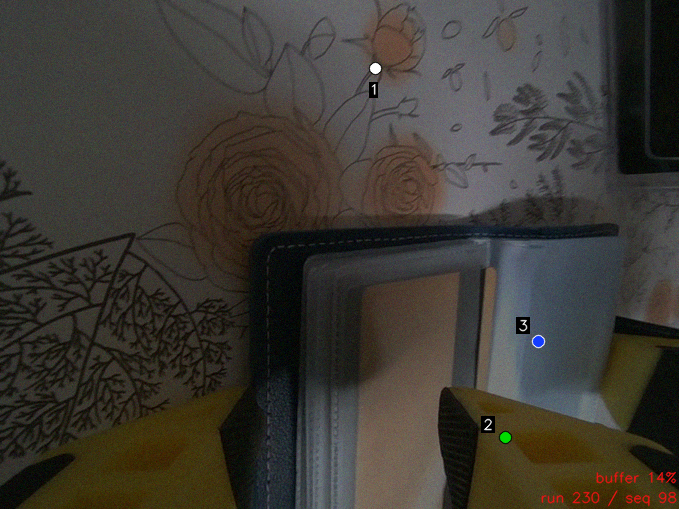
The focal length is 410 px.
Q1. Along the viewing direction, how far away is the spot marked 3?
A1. 14.0 centimeters

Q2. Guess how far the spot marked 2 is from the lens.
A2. 6.6 centimeters

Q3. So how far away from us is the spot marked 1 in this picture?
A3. 10.6 centimeters

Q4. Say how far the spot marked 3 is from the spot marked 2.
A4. 8.4 centimeters

